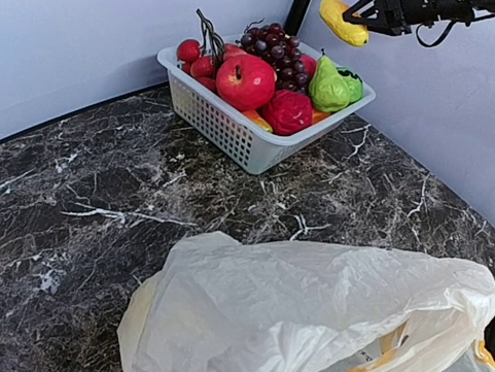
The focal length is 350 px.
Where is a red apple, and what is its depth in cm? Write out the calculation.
Position in the image: (245, 79)
Edges: (222, 65), (270, 99)
Apparent span = √((270 − 222)² + (99 − 65)²) = 59 px
Real span ≈ 7.5 cm
Depth = focal length × real span / apparent span = 350 × 7.5 / 59 = 44.5 cm
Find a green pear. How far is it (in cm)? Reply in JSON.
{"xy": [327, 87], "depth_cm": 50.5}
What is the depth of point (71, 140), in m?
0.474
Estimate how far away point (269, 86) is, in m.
0.430
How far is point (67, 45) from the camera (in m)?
0.449
